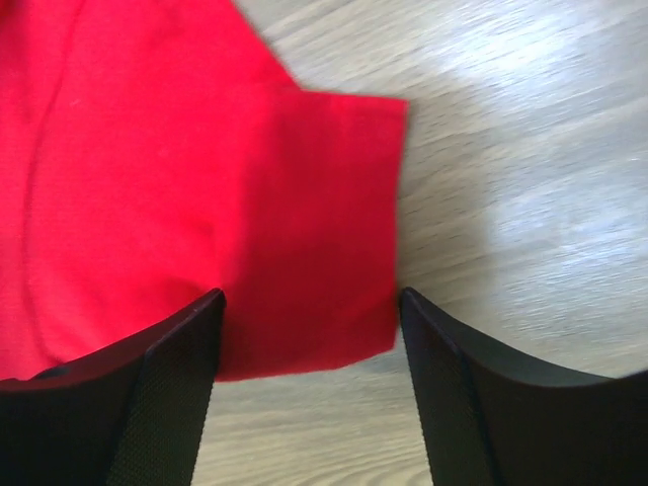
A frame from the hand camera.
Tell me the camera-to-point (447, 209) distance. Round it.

It's roughly 6 in from the lens.

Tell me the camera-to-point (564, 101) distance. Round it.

It's roughly 5 in from the lens.

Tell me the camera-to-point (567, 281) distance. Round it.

It's roughly 5 in from the lens.

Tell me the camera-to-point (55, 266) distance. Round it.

It's roughly 7 in from the lens.

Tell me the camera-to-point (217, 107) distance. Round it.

It's roughly 6 in from the lens.

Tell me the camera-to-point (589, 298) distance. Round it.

It's roughly 5 in from the lens.

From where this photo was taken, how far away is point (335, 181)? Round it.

Point (335, 181) sits about 5 in away.

